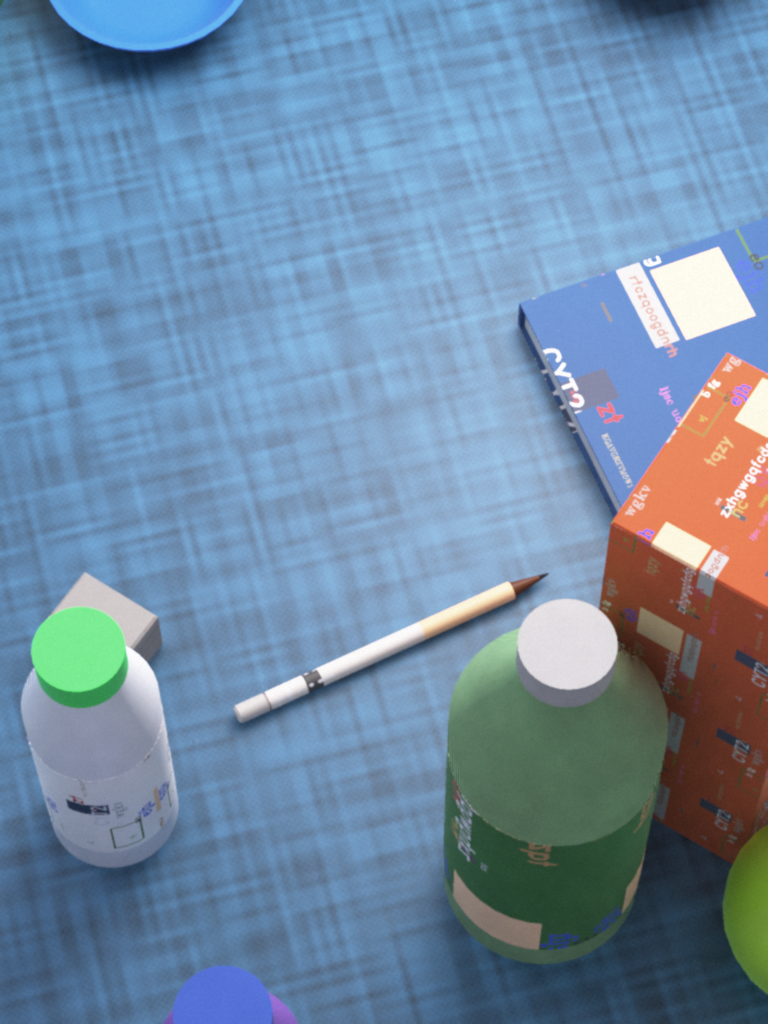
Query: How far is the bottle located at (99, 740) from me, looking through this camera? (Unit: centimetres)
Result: 95.1 centimetres
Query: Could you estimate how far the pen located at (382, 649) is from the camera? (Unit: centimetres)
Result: 107.2 centimetres
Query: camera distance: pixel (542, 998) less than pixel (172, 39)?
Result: yes
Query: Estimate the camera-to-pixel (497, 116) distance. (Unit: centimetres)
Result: 119.3 centimetres
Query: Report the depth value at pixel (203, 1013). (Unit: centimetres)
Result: 87.4 centimetres
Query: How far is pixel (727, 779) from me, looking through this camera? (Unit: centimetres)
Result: 98.3 centimetres
